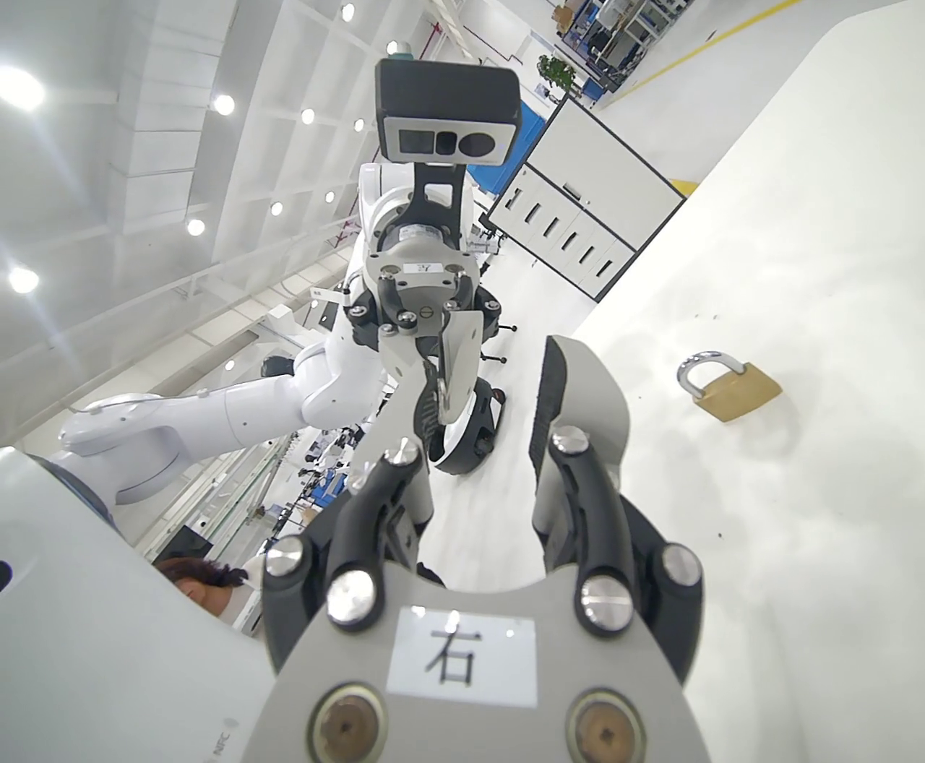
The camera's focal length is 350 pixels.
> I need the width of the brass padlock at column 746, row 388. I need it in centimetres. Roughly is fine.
About 4cm.
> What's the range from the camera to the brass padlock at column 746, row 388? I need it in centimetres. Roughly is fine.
The camera is 22cm from the brass padlock at column 746, row 388.
